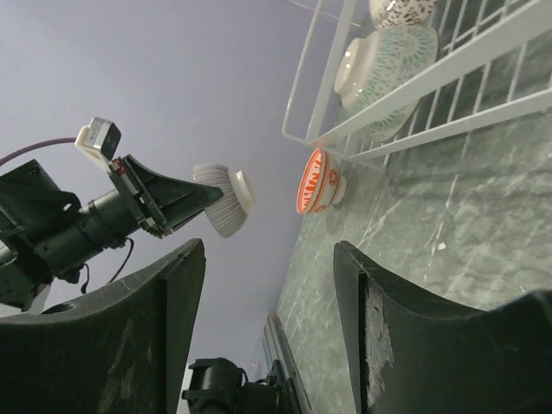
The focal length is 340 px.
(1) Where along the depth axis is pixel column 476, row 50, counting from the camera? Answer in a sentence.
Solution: The z-distance from the camera to pixel column 476, row 50 is 13.6 cm.
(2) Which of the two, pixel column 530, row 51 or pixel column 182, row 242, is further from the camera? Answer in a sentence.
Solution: Of pixel column 530, row 51 and pixel column 182, row 242, the one with the larger depth is pixel column 182, row 242.
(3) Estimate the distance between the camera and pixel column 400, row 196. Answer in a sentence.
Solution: In camera coordinates, pixel column 400, row 196 has a depth of 37.6 cm.
